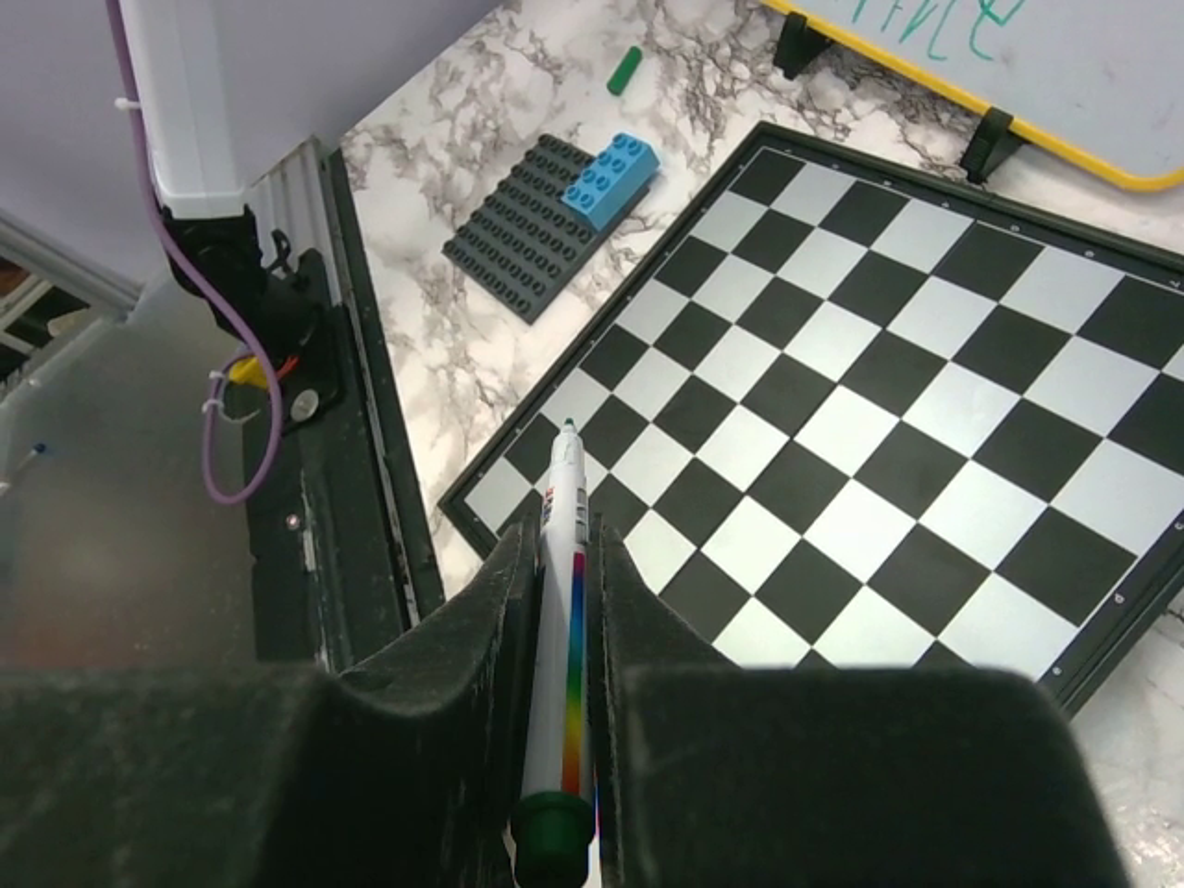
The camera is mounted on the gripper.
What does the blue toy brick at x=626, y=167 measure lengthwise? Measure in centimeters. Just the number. 6.3
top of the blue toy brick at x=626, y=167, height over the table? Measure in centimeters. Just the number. 3.2
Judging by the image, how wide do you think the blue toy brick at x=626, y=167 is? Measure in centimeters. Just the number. 3.6
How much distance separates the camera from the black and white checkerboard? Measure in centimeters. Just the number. 34.9
